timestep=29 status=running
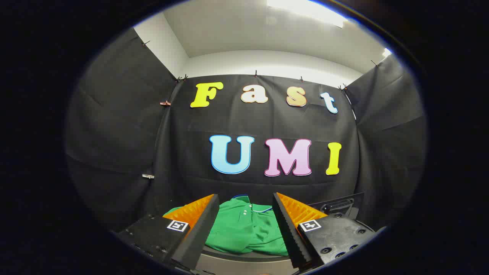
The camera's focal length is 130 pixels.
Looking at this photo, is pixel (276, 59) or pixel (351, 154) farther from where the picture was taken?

Pixel (276, 59).

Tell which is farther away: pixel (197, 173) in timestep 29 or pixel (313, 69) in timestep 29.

Pixel (313, 69) in timestep 29.

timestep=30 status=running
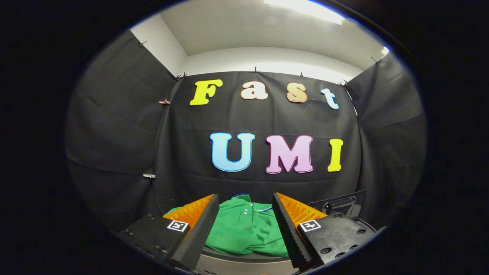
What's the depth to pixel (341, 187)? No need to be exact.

1.0 m.

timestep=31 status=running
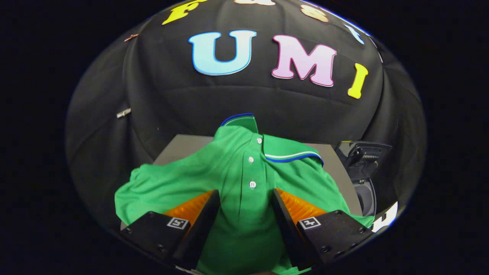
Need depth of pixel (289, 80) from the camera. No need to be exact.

0.6 m.

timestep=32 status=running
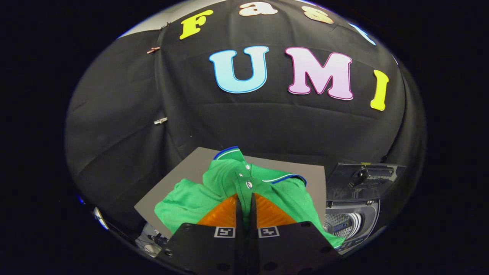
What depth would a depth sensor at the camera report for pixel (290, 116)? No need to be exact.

0.7 m.

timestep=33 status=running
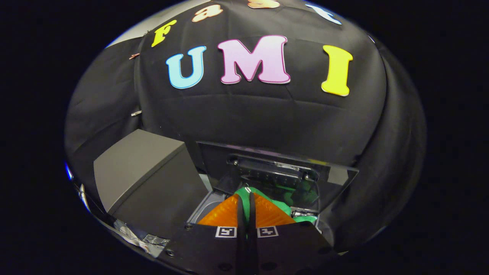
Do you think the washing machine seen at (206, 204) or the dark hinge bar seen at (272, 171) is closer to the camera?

The dark hinge bar.

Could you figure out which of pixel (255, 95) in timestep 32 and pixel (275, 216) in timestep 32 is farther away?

Pixel (255, 95) in timestep 32.

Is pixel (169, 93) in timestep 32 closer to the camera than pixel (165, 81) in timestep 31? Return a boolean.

False

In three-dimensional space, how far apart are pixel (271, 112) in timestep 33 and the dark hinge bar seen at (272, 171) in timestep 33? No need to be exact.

0.4 m.

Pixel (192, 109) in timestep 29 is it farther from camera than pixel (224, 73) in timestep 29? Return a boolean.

False

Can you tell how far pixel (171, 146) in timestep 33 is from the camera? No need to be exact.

0.3 m.

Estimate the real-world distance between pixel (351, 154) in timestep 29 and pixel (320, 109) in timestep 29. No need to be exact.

0.8 m.

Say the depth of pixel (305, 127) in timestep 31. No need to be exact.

0.8 m.

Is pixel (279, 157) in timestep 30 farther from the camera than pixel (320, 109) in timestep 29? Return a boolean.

False

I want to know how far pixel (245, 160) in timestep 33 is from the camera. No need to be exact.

0.3 m.

